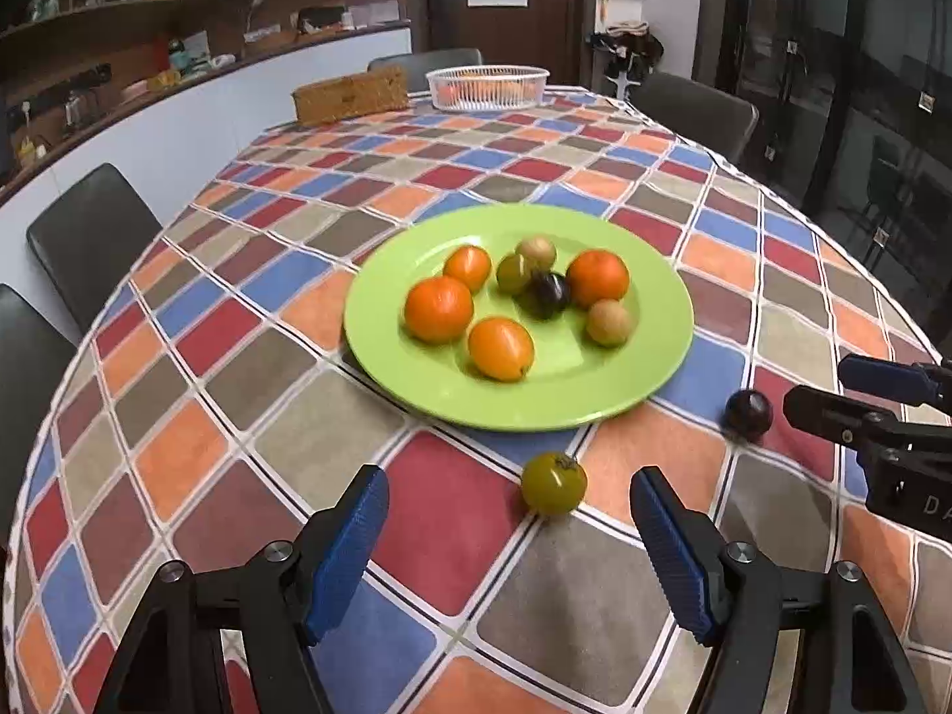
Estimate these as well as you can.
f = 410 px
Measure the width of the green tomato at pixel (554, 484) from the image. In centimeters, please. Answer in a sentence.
In reality, the green tomato at pixel (554, 484) is 2.8 centimeters wide.
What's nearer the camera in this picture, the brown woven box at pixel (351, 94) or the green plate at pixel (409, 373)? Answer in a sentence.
For the brown woven box at pixel (351, 94) versus the green plate at pixel (409, 373), closer to the camera is the green plate.
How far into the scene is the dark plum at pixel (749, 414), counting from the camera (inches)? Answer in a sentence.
From the viewpoint of this photo, the dark plum at pixel (749, 414) is 7.2 inches away.
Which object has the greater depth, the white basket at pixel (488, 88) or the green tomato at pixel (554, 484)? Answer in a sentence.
Checking the white basket at pixel (488, 88) against the green tomato at pixel (554, 484), the farther from the camera turns out to be the white basket.
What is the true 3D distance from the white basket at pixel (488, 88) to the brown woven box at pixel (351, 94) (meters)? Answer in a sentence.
A string stretched from the white basket at pixel (488, 88) to the brown woven box at pixel (351, 94) would measure 0.296 meters.
